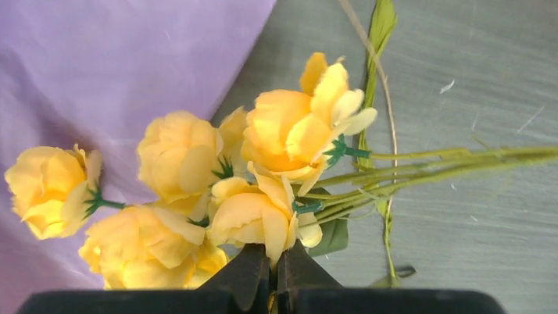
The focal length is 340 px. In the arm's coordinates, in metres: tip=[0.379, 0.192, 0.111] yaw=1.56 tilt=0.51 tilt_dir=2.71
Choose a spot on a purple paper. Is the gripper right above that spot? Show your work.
Purple paper: at (73, 68)
Spot straight below the gripper: (245, 165)
Error right in the picture ≈ -0.092 m
Error up in the picture ≈ 0.065 m
Picture right, in the arm's axes = (cos(yaw), sin(yaw)) = (cos(1.56), sin(1.56)) = (0.011, 1.000)
Picture up, in the arm's axes = (-sin(yaw), cos(yaw)) = (-1.000, 0.011)
Move = error right · picture right + error up · picture up = -0.092 · (0.011, 1.000) + 0.065 · (-1.000, 0.011) = (-0.066, -0.091) m
New position = tip + move = (0.379, 0.192) + (-0.066, -0.091) = (0.313, 0.101) m
Distance to move = √((-0.066)² + (-0.091)²) = 0.112 m
Lined up (within 0.02 m)? 0.112 ≥ 0.02, so no
